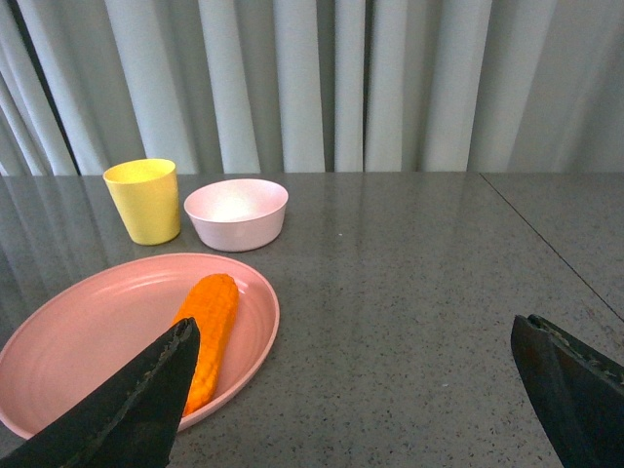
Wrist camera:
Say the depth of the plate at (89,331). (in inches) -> Its depth is about 12.7 in.
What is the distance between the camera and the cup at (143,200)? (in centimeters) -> About 41.5 cm.
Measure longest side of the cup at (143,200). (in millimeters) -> Somewhere around 102 mm.
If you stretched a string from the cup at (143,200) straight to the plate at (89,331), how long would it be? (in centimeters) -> It's about 15.1 cm.
